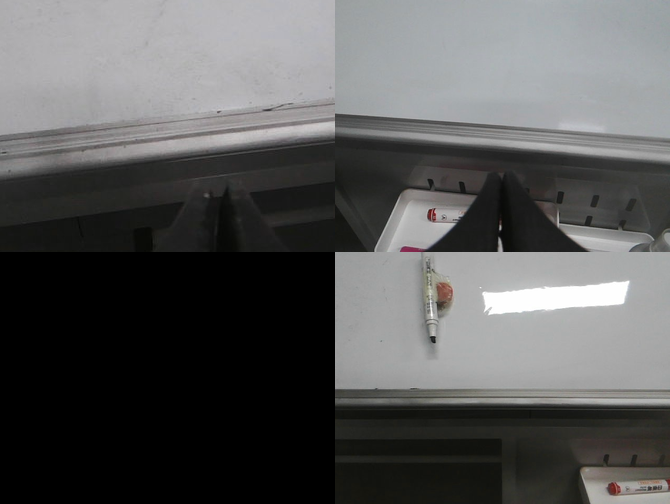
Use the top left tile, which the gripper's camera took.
fingertip-to-ledge @ 200,146 lateral offset: left: 6mm
camera-to-ledge @ 200,146 distance: 197mm
